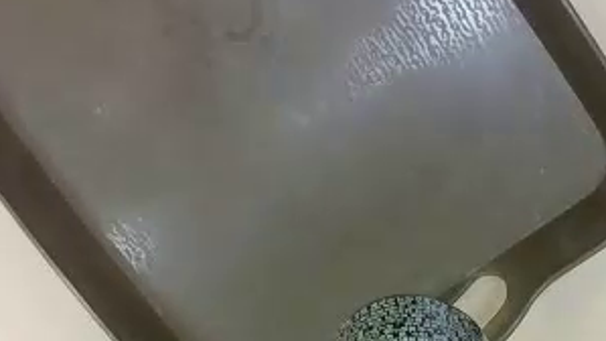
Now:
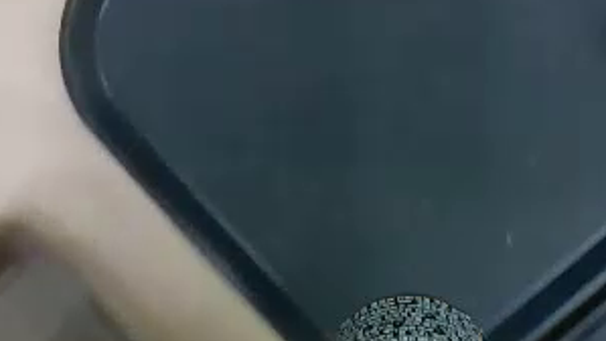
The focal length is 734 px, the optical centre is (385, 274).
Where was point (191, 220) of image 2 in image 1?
out of view
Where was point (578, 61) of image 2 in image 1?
out of view
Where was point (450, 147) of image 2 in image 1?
out of view
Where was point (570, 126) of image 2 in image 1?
out of view
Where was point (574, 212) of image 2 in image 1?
out of view
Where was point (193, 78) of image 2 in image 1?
out of view
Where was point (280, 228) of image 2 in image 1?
out of view
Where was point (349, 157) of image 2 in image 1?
out of view
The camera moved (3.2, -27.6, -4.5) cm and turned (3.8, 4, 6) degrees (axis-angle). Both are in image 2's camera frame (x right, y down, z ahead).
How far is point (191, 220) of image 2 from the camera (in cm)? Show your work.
Same point in image 1: out of view, so can't triangulate
Depth by eye ~ 32.2 cm
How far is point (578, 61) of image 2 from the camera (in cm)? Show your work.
Same point in image 1: out of view, so can't triangulate
Depth by eye ~ 31.6 cm
